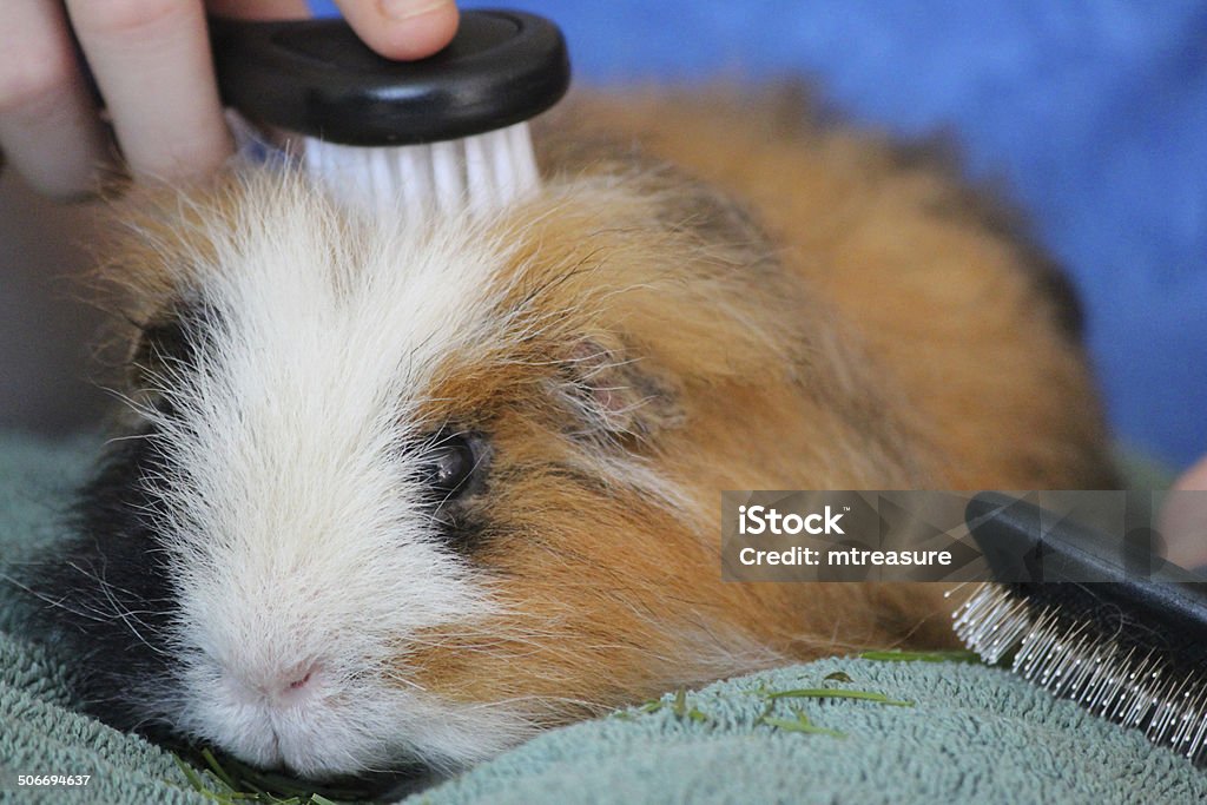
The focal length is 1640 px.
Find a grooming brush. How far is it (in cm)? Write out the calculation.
Position in the image: (401, 107)
Opposite edges: (219, 86), (548, 107)
Size in the image = sqrt((548 - 219)^2 + (107 - 86)^2) = 330 px
Physical size: about 5.4 cm
Depth = focal length * physical size / size in the image = 1640 * 5.4 / 330 = 26.8 cm
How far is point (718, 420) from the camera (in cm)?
27.6
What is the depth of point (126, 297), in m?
0.288
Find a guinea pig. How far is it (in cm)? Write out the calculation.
Position in the image: (539, 434)
Opposite edges: (39, 586), (1060, 282)
Size in the image = sqrt((1060 - 39)^2 + (586 - 282)^2) = 1065 px
Physical size: about 17.1 cm
Depth = focal length * physical size / size in the image = 1640 * 17.1 / 1065 = 26.3 cm
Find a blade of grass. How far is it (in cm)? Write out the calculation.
Position in the image: (838, 695)
Opposite edges: (767, 692), (912, 703)
Size in the image = sqrt((912 - 767)^2 + (703 - 692)^2) = 145 px
Physical size: about 2.1 cm
Depth = focal length * physical size / size in the image = 1640 * 2.1 / 145 = 23.8 cm
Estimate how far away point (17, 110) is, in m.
0.288
